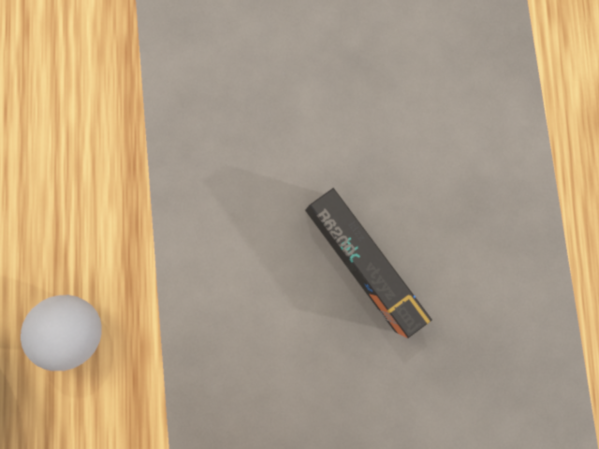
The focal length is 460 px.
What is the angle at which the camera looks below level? roughly 83°
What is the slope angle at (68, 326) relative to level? roughly 35°
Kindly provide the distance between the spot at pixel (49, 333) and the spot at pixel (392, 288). roughly 17.6 cm
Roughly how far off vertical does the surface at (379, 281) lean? roughly 90°
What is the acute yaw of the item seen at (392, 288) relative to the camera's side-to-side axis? roughly 54°
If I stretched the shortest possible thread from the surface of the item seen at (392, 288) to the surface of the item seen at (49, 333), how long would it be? roughly 12.9 cm
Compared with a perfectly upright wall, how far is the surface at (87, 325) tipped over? roughly 27°
